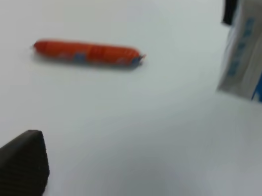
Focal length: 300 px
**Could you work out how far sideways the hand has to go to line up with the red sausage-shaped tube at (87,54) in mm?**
106 mm to the left

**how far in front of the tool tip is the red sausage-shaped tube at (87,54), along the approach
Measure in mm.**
321 mm

